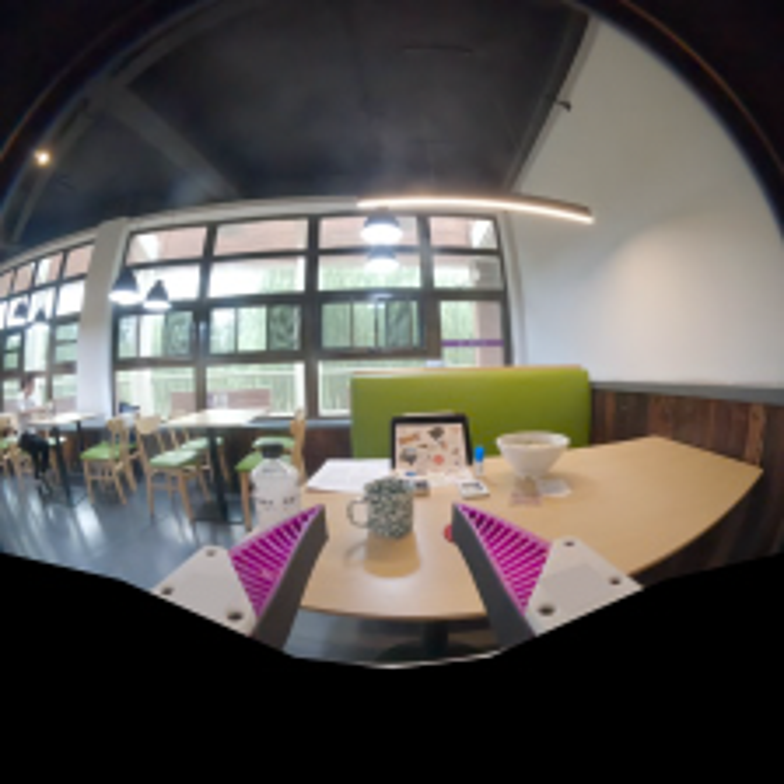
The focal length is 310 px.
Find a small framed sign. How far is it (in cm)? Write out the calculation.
Position in the image: (428, 442)
Edges: (393, 444), (470, 444)
Size in the image = 470 - 393 = 77 px
Actual size ≈ 23.4 cm
Depth = focal length * actual size / size in the image = 310 * 23.4 / 77 = 94.2 cm
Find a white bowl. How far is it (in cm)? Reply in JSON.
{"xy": [533, 456], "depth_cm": 67.8}
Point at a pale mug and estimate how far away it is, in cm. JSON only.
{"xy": [383, 512], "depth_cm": 49.3}
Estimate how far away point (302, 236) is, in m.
2.803
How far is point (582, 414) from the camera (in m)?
1.404
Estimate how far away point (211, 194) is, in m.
2.286
